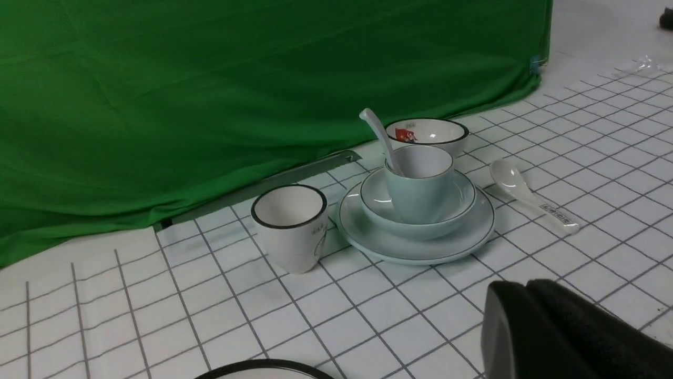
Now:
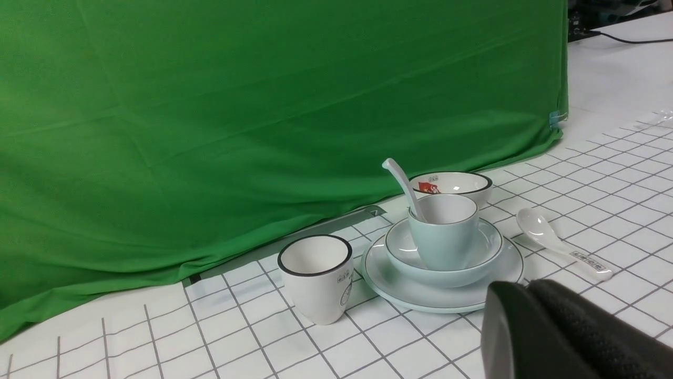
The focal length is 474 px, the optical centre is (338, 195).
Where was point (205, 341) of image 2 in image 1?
[179, 288]
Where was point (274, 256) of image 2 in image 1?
[248, 202]
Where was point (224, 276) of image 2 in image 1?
[196, 221]
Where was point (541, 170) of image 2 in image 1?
[517, 117]
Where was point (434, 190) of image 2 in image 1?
[410, 137]
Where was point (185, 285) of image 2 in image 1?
[156, 230]
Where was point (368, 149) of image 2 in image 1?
[344, 92]
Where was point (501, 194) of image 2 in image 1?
[476, 142]
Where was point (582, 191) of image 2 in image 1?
[556, 141]
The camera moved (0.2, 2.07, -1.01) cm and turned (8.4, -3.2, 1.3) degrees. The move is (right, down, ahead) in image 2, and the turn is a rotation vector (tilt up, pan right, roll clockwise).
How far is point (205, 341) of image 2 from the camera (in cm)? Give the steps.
Match in image 1: (179, 288)
Lens distortion: small
Corrected for the turn = (179, 288) rotated by (-8.4, 3.2, -1.3) degrees = (205, 364)
Disparity in y = 364 − 341 = 23 px
Pixels from centre = 364 − 195 = 169 px
Depth = (focal length × move down − pixels from centre × move ahead) / disparity = (474 × 2.07 − 169 × (-1.01)) / 23 = (981.18 − (-170.69)) / 23 = 1151.87 / 23 = 50.1 cm
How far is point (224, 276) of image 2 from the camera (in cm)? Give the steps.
Match in image 1: (196, 221)
Lens distortion: small
Corrected for the turn = (196, 221) rotated by (-8.4, 3.2, -1.3) degrees = (223, 294)
Disparity in y = 294 − 276 = 18 px
Pixels from centre = 294 − 195 = 99 px
Depth = (focal length × move down − pixels from centre × move ahead) / disparity = (474 × 2.07 − 99 × (-1.01)) / 18 = (981.18 − (-99.99)) / 18 = 1081.17 / 18 = 60.1 cm
